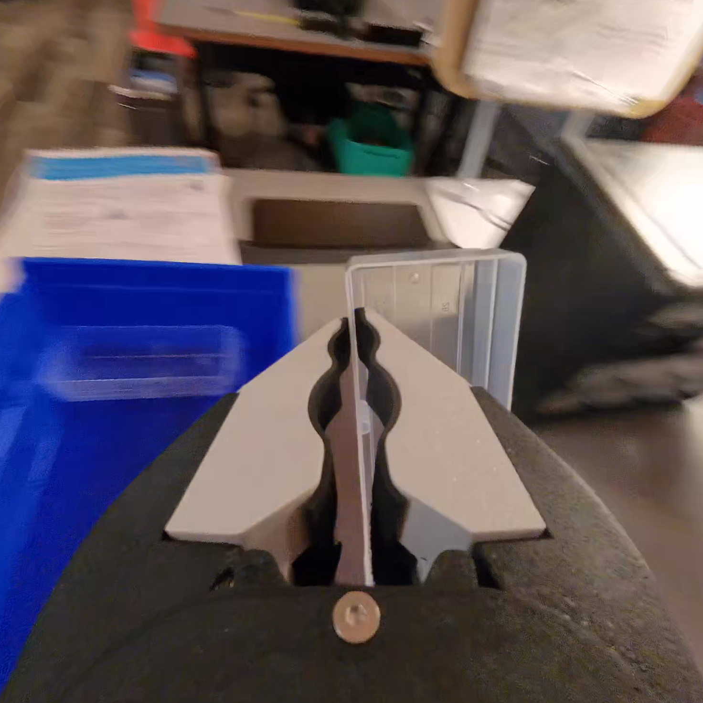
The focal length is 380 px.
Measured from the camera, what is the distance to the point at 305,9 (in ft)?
4.885

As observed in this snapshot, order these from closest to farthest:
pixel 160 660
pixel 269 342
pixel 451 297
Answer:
pixel 160 660 < pixel 451 297 < pixel 269 342

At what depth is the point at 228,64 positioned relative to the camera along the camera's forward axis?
4.673 feet

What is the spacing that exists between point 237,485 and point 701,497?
508 mm

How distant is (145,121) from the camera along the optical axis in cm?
161.3

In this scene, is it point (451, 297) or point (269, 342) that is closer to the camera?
point (451, 297)

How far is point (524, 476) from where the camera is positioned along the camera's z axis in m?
0.073

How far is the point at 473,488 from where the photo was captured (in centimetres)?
7.1

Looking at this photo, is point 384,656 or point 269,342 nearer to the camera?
point 384,656

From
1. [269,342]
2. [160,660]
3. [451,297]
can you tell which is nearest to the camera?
[160,660]

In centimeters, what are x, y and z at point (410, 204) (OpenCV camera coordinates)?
(9.0, -22.1, 58.3)

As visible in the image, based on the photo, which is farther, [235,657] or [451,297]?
[451,297]

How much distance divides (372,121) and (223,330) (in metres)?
2.110

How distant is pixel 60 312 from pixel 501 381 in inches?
14.24

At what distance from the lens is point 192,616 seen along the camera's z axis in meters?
0.050

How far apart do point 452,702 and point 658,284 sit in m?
0.265

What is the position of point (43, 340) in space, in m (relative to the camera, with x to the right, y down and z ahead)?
(-0.251, -0.009, 0.318)

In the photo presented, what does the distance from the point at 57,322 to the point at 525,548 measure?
0.398 meters

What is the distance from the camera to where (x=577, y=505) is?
0.068 meters

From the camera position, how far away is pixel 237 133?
2183mm

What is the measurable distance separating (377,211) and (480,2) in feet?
0.810

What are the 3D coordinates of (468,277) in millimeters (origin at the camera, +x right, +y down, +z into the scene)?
(47, -30, 155)

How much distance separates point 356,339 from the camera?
13.2 cm
